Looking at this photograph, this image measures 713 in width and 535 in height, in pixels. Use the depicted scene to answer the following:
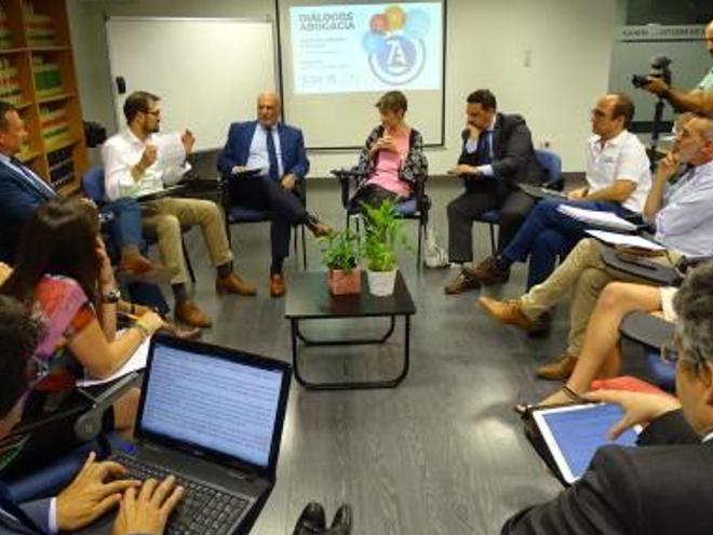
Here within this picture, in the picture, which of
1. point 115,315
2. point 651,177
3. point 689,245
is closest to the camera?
point 115,315

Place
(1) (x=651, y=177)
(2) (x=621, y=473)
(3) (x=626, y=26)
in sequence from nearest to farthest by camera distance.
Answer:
(2) (x=621, y=473) < (1) (x=651, y=177) < (3) (x=626, y=26)

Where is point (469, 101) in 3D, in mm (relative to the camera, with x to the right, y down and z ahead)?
(715, -1054, 4145)

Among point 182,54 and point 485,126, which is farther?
point 182,54

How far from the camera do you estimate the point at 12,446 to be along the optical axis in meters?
1.47

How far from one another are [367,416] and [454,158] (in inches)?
181

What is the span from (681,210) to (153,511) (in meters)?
2.39

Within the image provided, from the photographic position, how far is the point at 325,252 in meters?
2.94

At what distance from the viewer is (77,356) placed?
65.7 inches

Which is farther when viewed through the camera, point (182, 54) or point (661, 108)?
point (182, 54)

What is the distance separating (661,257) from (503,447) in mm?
1008

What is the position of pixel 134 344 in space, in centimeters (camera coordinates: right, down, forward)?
(-64, 22, 187)

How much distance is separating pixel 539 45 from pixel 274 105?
10.9 feet

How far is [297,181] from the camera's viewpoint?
169 inches

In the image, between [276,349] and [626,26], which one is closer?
[276,349]

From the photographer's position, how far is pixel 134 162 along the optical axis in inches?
147

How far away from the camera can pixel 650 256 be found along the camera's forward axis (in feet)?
8.55

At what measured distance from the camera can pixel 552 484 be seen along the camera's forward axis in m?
2.17

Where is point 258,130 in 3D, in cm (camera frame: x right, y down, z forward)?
(-66, -92, 437)

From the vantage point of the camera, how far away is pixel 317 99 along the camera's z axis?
21.1 ft

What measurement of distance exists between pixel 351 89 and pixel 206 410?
17.8 feet

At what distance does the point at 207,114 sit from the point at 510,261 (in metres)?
3.27

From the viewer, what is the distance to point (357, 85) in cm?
639
